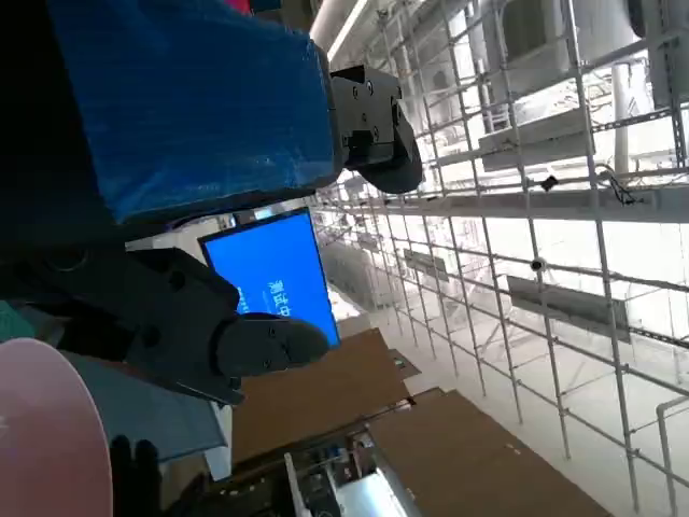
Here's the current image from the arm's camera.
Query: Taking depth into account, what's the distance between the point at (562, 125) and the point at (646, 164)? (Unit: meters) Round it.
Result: About 0.52 m.
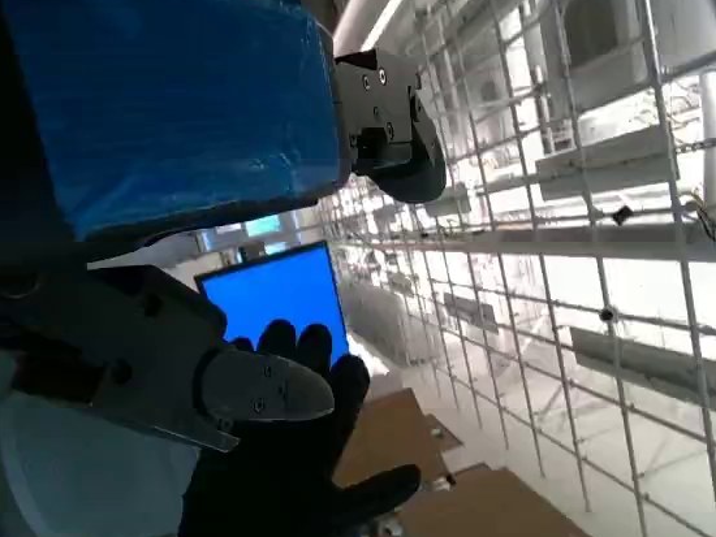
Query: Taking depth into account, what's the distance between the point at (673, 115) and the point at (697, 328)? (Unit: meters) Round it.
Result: About 1.03 m.
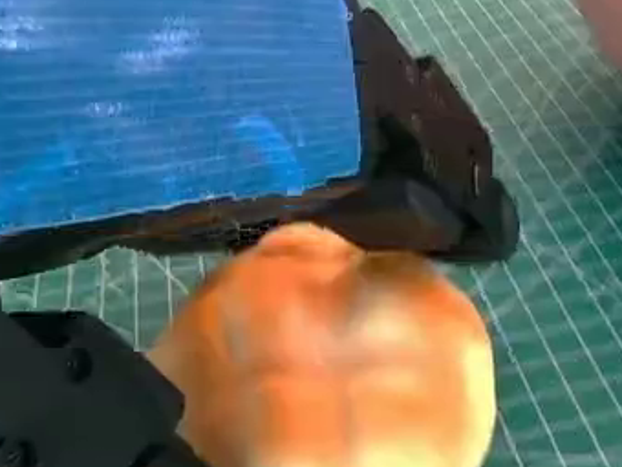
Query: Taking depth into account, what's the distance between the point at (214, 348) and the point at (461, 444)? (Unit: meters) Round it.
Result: About 0.05 m.
